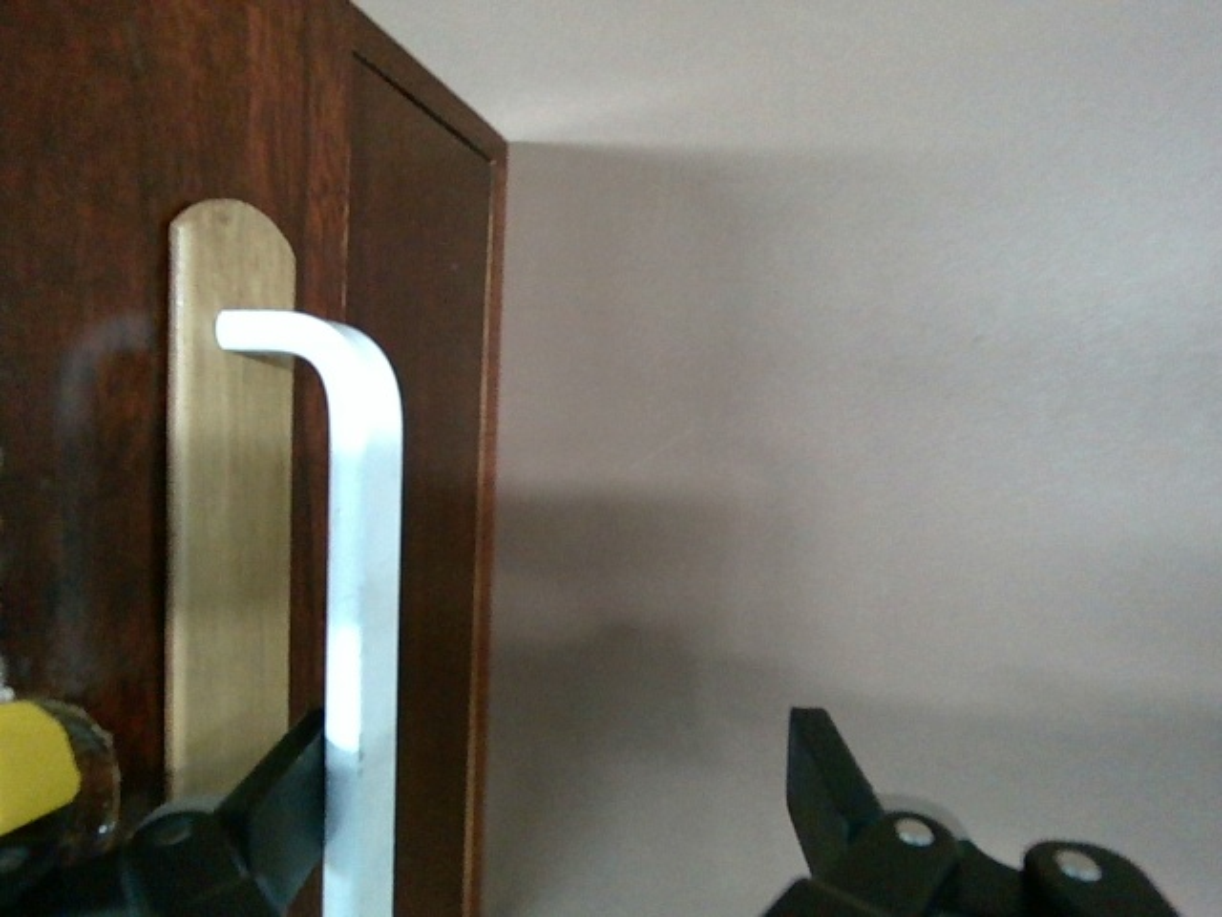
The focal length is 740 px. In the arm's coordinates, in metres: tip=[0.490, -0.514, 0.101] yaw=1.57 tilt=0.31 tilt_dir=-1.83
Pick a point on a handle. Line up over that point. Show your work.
Handle: pixel (361, 612)
Where the gripper would land: (680, 630)
Offset right in the picture ≈ -0.020 m
Offset up in the picture ≈ 0.038 m
Picture right, in the arm's axes = (cos(yaw), sin(yaw)) = (cos(1.57), sin(1.57)) = (0.001, 1.000)
Picture up, in the arm's axes = (-sin(yaw), cos(yaw)) = (-1.000, 0.001)
Move = offset right · picture right + offset up · picture up = -0.020 · (0.001, 1.000) + 0.038 · (-1.000, 0.001) = (-0.038, -0.020) m
Goal = tip + move = (0.490, -0.514) + (-0.038, -0.020) = (0.452, -0.534) m
Length of the move = √((-0.038)² + (-0.020)²) = 0.043 m
Lined up before moving (within 0.02 m)? 0.043 ≥ 0.02, so no
